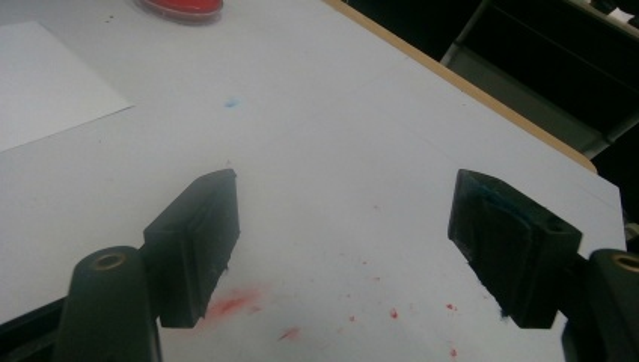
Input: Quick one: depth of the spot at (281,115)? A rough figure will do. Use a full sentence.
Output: The spot at (281,115) is at a depth of 25 cm.
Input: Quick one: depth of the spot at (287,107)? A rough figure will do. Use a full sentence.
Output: The spot at (287,107) is at a depth of 26 cm.
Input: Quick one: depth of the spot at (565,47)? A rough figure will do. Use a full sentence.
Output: The spot at (565,47) is at a depth of 128 cm.
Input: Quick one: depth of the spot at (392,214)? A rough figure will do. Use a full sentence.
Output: The spot at (392,214) is at a depth of 22 cm.
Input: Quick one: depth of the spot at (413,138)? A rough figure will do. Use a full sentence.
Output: The spot at (413,138) is at a depth of 30 cm.
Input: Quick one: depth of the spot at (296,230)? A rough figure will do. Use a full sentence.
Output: The spot at (296,230) is at a depth of 19 cm.
